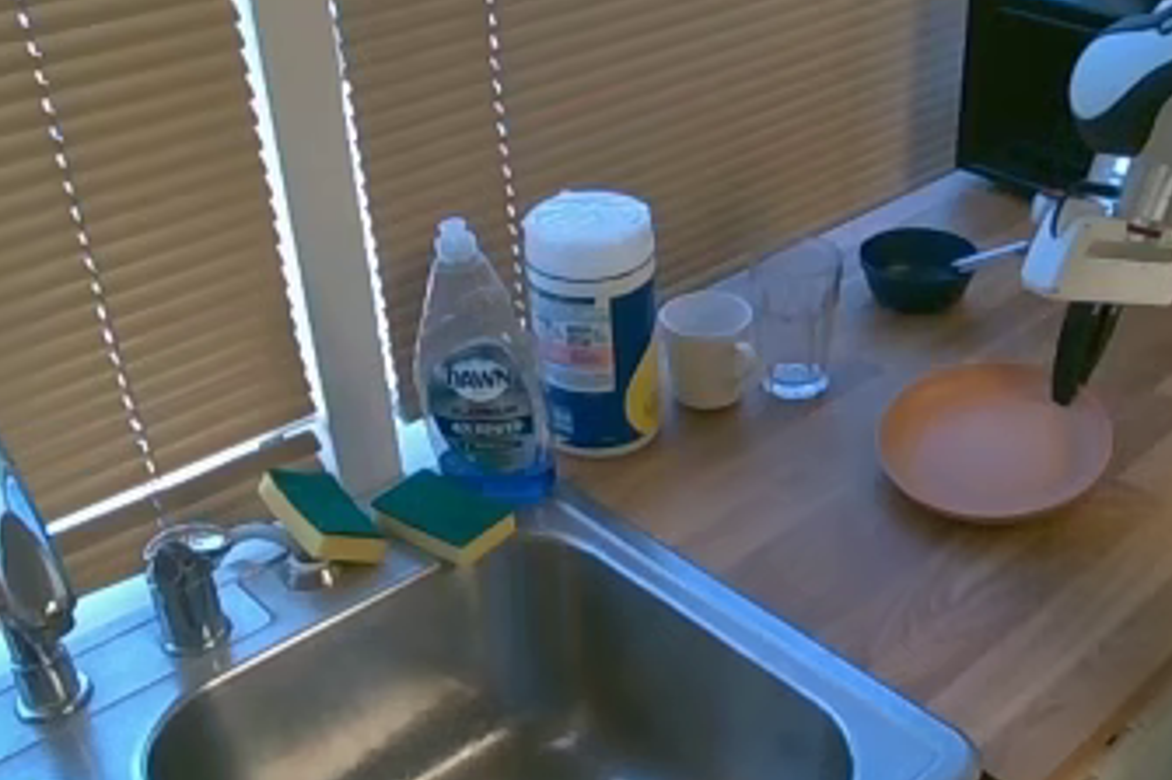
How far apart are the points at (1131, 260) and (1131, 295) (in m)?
0.04
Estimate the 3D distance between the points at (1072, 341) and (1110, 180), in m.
0.14
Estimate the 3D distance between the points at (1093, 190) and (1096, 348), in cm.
15.2
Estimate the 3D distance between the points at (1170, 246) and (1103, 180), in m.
0.11
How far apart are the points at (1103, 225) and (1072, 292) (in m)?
0.06
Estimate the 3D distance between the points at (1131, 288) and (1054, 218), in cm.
12.8
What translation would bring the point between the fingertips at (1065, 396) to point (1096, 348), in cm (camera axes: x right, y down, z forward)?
2.2, -4.2, -1.9
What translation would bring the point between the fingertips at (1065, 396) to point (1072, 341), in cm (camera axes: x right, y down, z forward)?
-0.1, -4.8, -2.8
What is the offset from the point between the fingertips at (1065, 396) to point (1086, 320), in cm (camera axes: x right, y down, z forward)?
0.6, -6.6, -4.4
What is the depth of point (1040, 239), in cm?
112.2
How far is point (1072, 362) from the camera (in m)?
1.20
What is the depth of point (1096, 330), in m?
1.19
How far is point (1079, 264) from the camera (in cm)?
112.6
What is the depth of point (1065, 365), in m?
1.21
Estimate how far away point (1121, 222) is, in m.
1.14
